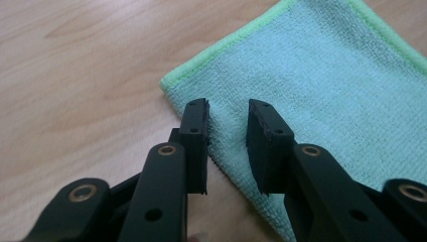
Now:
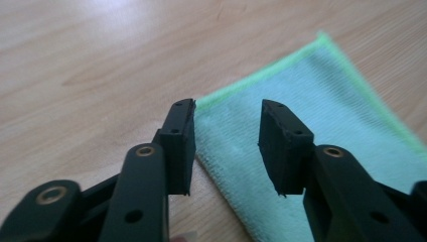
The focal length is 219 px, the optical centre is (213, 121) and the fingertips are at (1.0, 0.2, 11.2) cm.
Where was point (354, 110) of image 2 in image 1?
[368, 52]
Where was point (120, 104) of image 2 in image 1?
[110, 55]
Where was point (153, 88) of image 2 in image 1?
[146, 37]
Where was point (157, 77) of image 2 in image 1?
[150, 25]
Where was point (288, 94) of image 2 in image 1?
[286, 44]
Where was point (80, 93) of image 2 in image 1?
[65, 45]
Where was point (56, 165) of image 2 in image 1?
[43, 122]
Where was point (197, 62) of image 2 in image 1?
[195, 7]
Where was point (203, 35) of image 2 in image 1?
out of view
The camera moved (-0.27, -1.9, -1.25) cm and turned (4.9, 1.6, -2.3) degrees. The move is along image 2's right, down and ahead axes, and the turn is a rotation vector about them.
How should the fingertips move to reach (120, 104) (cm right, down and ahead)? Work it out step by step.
Same point in image 1: (110, 55)
Lens distortion: small
With the camera's turn undone = (110, 55) rotated by (-4.9, -1.6, 2.3) degrees = (107, 70)
Shift in y = 70 − 104 = -34 px
Pixels from centre = 70 − 121 = -51 px
Depth = (focal length × move down − pixels from centre × move ahead) ÷ shift = (219 × (-1.9) − (-51) × (-1.25)) ÷ (-34) = (-416.1 − 63.75) ÷ (-34) = -479.85 ÷ (-34) = 14.1 cm
Right of the camera = (x − centre x) × depth ÷ focal length = (120 − 213) × 14.1 ÷ 219 = -6.0 cm
Down from the camera = (y − centre y) × depth ÷ focal length = (104 − 121) × 14.1 ÷ 219 = -1.1 cm
Offset = (right, down, depth) − fingertips = (-6.0, -1.1, 14.1) − (1.0, 0.2, 11.2) = (-7.0, -1.3, 2.9) cm
Would closing now pinch that exact spot? no
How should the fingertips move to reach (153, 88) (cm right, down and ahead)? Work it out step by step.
Same point in image 1: (146, 37)
Lens distortion: small
With the camera's turn undone = (146, 37) rotated by (-4.9, -1.6, 2.3) degrees = (144, 55)
Shift in y = 55 − 88 = -33 px
Pixels from centre = 55 − 121 = -66 px
Depth = (focal length × move down − pixels from centre × move ahead) ÷ shift = (219 × (-1.9) − (-66) × (-1.25)) ÷ (-33) = (-416.1 − 82.5) ÷ (-33) = -498.6 ÷ (-33) = 15.1 cm
Right of the camera = (x − centre x) × depth ÷ focal length = (153 − 213) × 15.1 ÷ 219 = -4.1 cm
Down from the camera = (y − centre y) × depth ÷ focal length = (88 − 121) × 15.1 ÷ 219 = -2.3 cm
Offset = (right, down, depth) − fingertips = (-4.1, -2.3, 15.1) − (1.0, 0.2, 11.2) = (-5.1, -2.5, 3.9) cm
Would closing now pinch that exact spot? no
